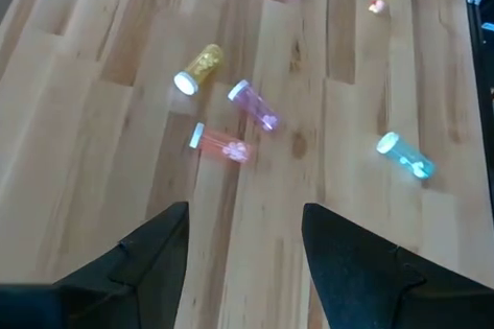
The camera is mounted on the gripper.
Is the salmon-red bottle seen at x=219, y=144 to the left of the robot's fingers?
Yep
Is the gripper positioned left of the yellow bottle seen at x=197, y=69?
Nope
Judging by the image, which way, down or up, should the yellow bottle seen at x=197, y=69 go to reach the salmon-red bottle seen at x=219, y=144?
Down
Would you say my fingertips are to the left of the pink bottle seen at x=253, y=106?
Yep
Looking at this image, if the gripper moves 50 centimetres forward, will the fingertips stop short of the salmon-red bottle seen at x=219, y=144?
Nope
